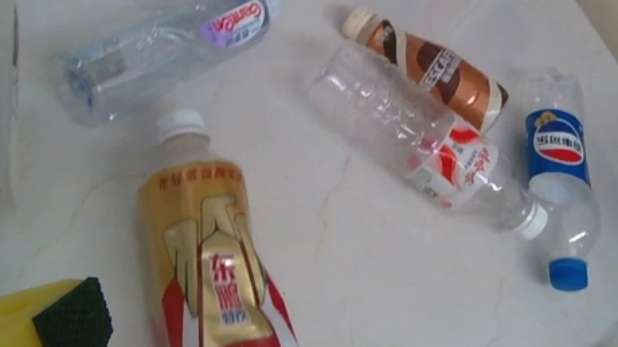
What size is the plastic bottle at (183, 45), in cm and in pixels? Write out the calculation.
Physical size: about 17.0 cm
Endpoints: (59, 97), (277, 6)
Apparent size = sqrt((277 - 59)^2 + (97 - 6)^2) = 236 px
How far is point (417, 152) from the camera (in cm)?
41.1
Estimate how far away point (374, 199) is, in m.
0.424
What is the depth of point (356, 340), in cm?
35.3
